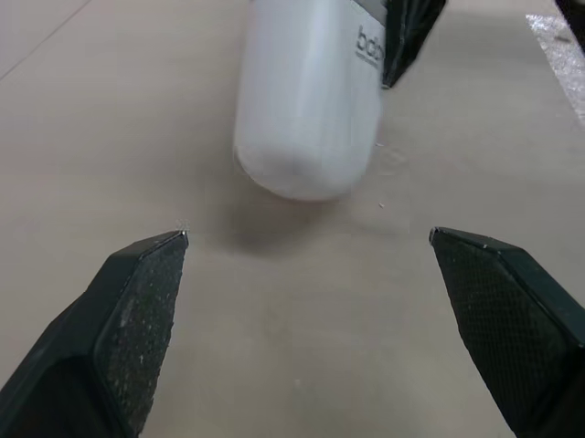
Find the depth of pixel (x=462, y=284). [inches]

3.4

What distance separates pixel (x=158, y=300) from pixel (x=164, y=246), in inches?

0.5

Need the farther of pixel (x=293, y=170) and pixel (x=164, y=246) from the camera.

pixel (x=293, y=170)

quick check: pixel (x=307, y=57) or pixel (x=521, y=334) closer to cam?

pixel (x=521, y=334)

how far between pixel (x=293, y=170) and pixel (x=521, y=334)
[inches]

3.5

Which is the more distant of pixel (x=288, y=70) and pixel (x=158, y=300)?

pixel (x=288, y=70)

How far does pixel (x=462, y=284) sit from pixel (x=288, y=70), in inches?

3.6

